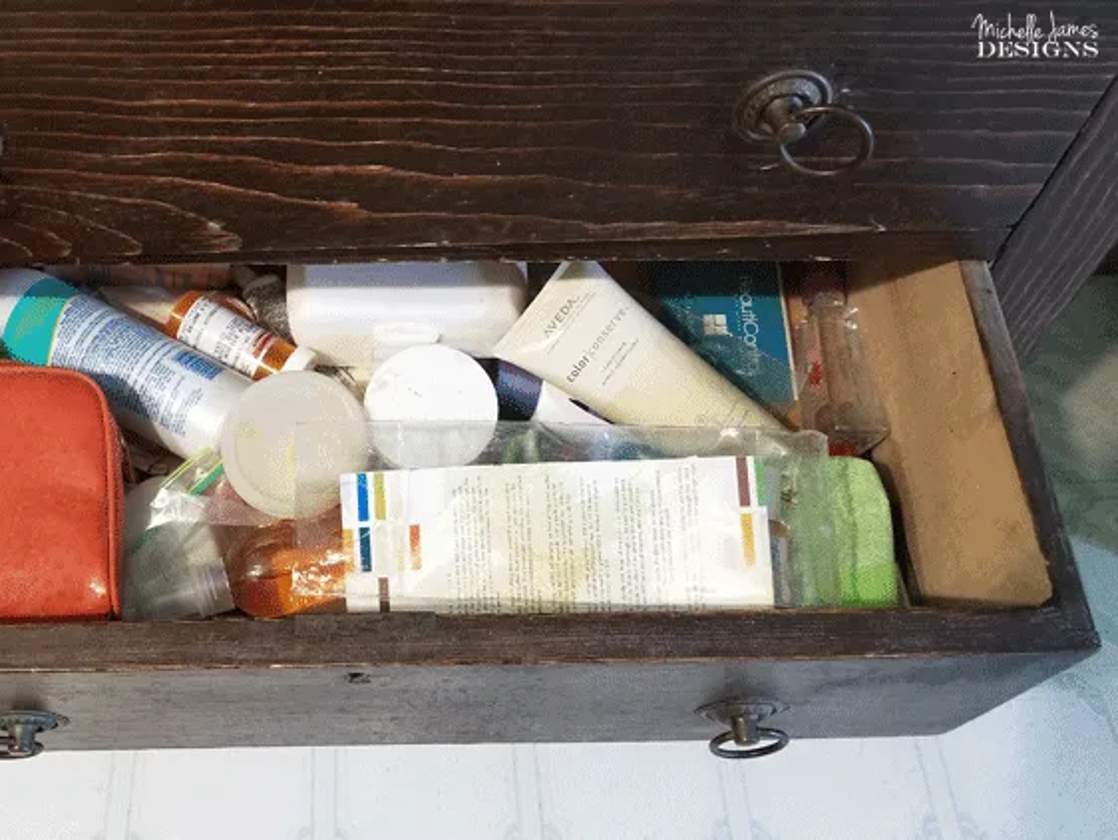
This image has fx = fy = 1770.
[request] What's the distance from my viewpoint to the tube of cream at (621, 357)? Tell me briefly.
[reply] It's 0.846 meters away.
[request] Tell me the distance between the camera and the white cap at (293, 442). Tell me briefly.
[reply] About 0.824 meters.
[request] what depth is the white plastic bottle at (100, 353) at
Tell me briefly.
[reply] About 0.864 meters.
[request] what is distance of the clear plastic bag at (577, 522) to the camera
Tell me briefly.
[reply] Looks like 0.777 meters.
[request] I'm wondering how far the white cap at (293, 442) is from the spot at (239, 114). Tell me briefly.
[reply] I get 0.182 meters.
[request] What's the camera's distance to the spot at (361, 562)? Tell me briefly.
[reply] 0.780 meters.
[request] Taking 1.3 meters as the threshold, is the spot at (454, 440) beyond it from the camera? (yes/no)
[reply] no
